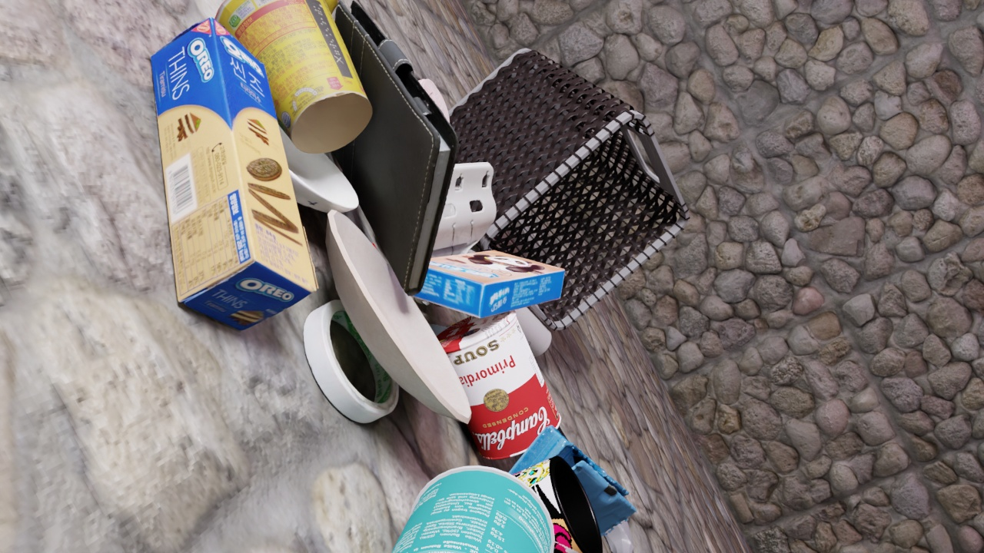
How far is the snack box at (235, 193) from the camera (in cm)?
44.9
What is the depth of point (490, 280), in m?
0.653
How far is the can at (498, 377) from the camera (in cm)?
66.4
